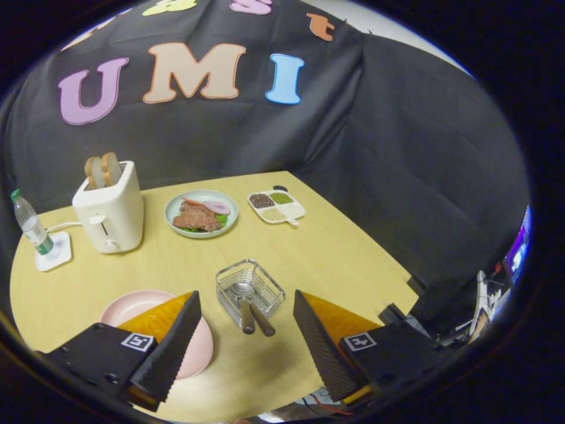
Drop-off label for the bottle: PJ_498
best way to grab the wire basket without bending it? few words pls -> Grip the rim gently
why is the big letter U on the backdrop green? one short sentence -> The U is purple, not green.
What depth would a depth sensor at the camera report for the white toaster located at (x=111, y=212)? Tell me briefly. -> The depth is 9.9 in.
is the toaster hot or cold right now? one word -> Unknown
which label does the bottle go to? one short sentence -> The bottle goes to PJ_498.
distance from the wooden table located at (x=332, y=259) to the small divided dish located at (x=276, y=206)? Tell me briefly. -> I'd say 9.5 in.
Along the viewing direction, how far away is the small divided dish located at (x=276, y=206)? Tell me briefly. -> Close to 23.0 in.
